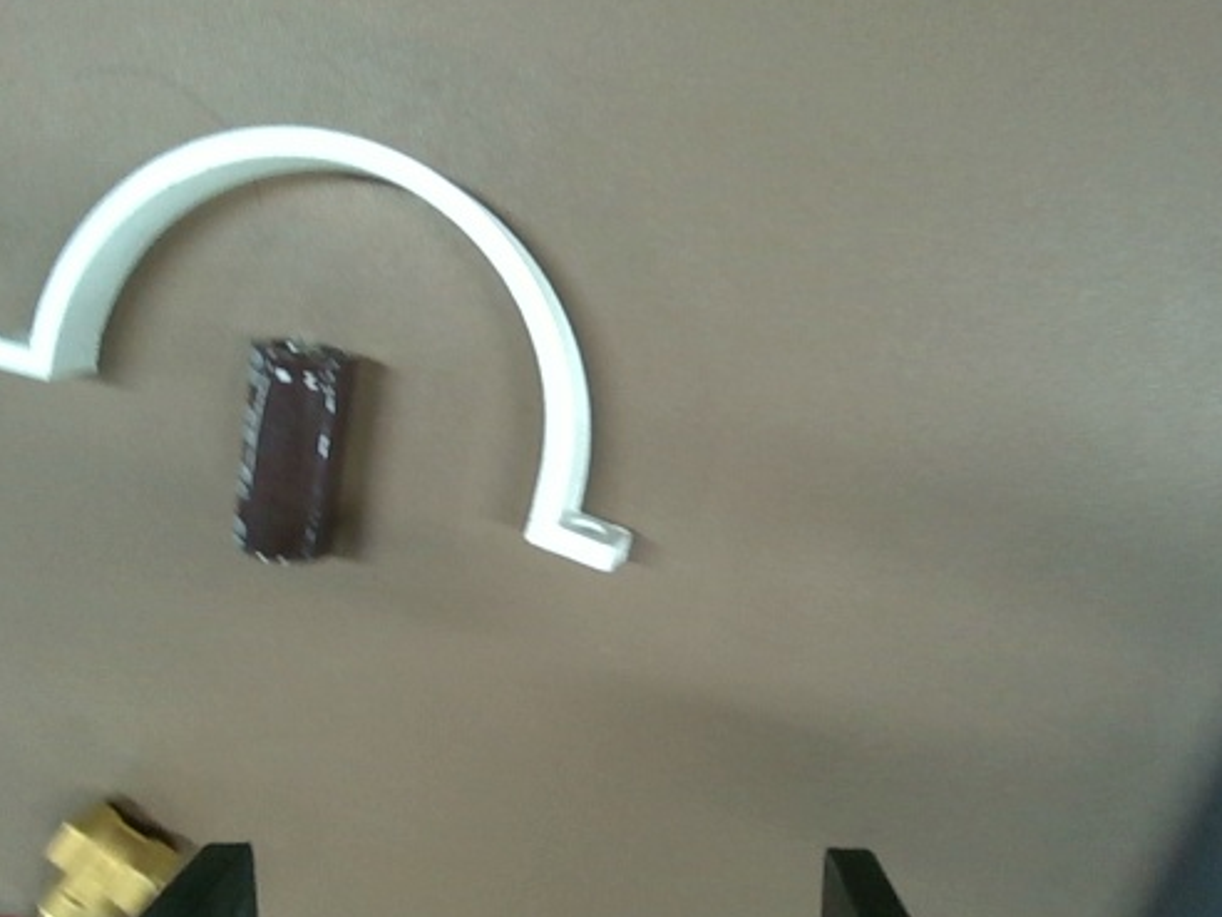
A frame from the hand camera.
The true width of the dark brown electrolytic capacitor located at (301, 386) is 1 inch.
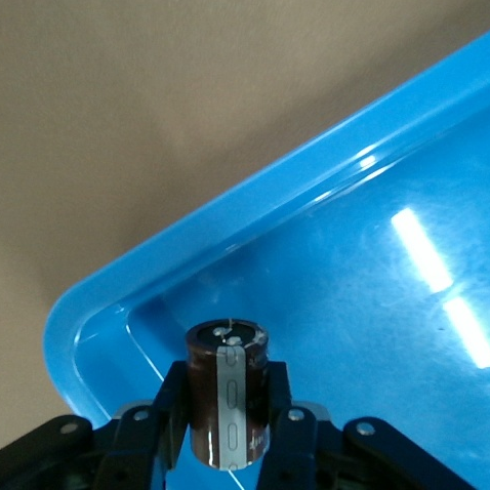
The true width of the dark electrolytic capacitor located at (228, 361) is 1 inch.
